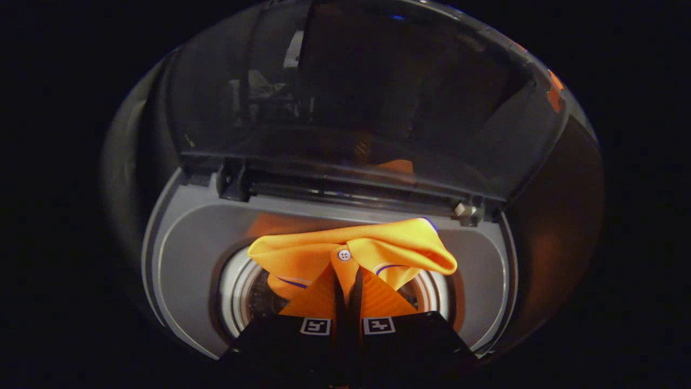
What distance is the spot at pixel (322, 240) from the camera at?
Approx. 5.4 in
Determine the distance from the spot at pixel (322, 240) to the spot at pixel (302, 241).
Approx. 0.7 in
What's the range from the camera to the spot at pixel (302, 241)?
Approx. 5.4 in
